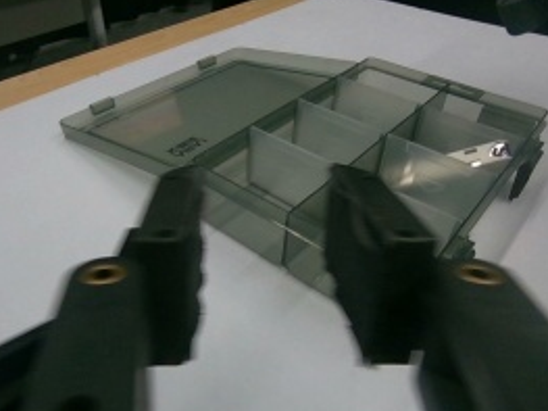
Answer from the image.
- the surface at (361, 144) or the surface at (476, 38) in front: surface at (361, 144)
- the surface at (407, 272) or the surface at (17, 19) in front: surface at (407, 272)
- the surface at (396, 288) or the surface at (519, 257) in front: surface at (396, 288)
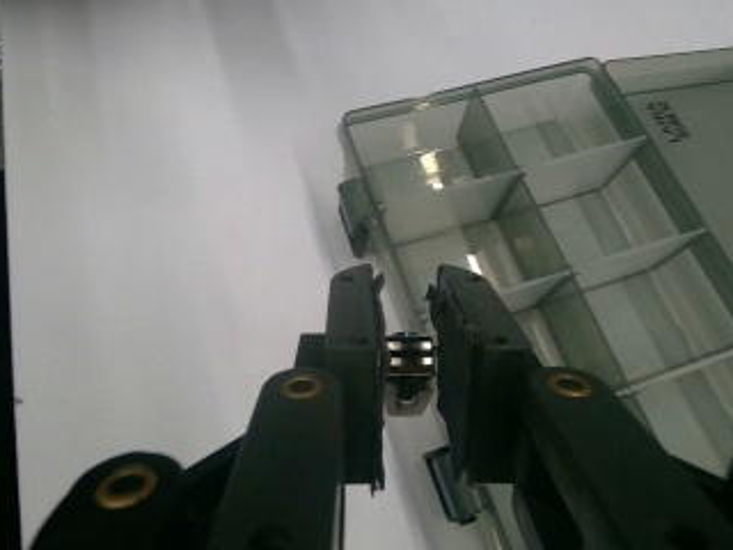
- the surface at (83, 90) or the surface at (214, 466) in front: surface at (214, 466)
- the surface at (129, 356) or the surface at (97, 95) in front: surface at (129, 356)
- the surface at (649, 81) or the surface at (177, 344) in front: surface at (177, 344)
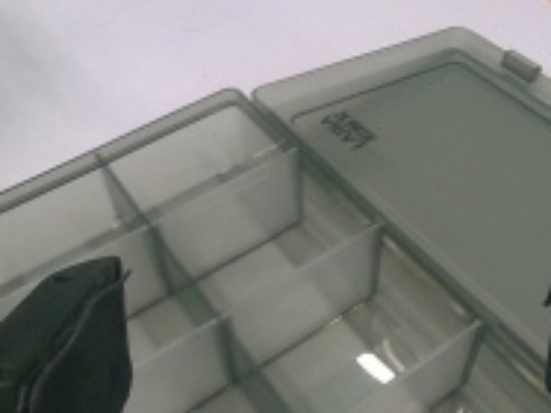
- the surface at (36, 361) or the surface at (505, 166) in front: surface at (36, 361)
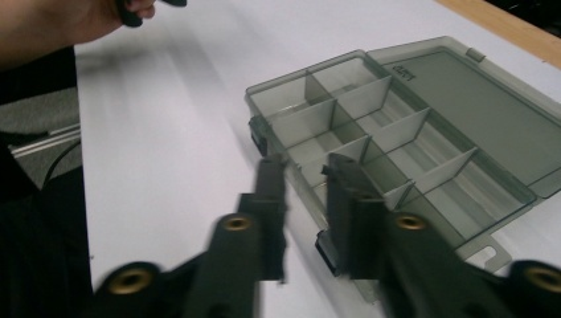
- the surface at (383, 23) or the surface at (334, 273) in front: surface at (334, 273)
